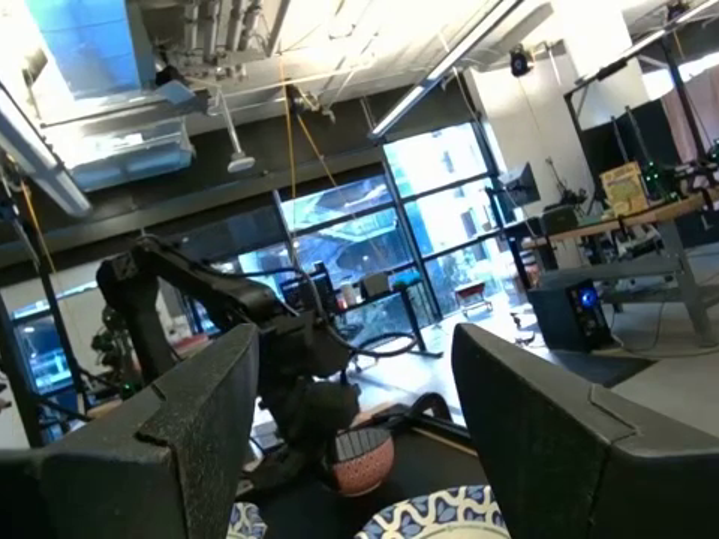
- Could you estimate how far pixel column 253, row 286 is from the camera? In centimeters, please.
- 57.2 cm.
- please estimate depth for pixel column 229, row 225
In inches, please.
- 174.4 in.
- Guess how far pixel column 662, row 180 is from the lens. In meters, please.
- 2.703 m.
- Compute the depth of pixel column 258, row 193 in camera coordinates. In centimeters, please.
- 453.4 cm.
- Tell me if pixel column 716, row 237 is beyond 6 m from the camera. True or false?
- False.
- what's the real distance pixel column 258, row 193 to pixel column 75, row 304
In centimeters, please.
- 183.8 cm.
